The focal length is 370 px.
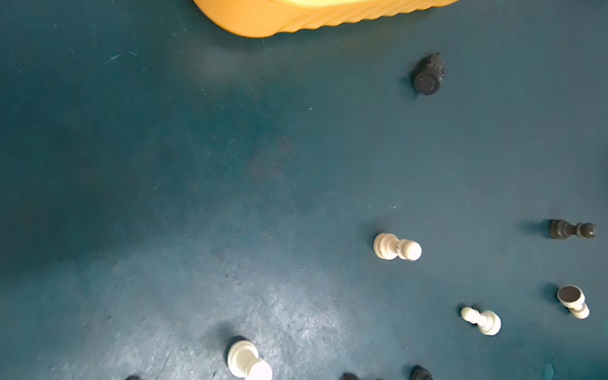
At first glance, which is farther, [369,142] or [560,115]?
[560,115]

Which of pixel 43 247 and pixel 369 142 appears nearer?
pixel 43 247

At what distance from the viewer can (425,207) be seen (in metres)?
0.272

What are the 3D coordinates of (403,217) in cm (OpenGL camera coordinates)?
(6.3, -1.7, -26.2)

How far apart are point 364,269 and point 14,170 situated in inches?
7.84

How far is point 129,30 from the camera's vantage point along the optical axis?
176mm

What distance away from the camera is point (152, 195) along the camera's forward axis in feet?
0.581

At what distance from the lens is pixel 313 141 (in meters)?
0.229

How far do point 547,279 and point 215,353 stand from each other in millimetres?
280

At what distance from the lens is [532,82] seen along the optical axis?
340mm

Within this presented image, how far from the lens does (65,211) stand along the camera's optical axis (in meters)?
0.156

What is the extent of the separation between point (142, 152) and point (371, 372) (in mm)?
186

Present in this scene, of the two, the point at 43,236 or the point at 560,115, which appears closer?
the point at 43,236

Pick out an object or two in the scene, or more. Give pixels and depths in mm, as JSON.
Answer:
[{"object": "white pawn", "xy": [250, 365], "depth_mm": 175}]

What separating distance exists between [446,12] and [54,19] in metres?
0.261

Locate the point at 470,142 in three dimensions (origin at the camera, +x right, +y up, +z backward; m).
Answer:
(0.117, 0.032, -0.298)

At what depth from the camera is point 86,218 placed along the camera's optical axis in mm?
160

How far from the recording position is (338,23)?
0.240 m
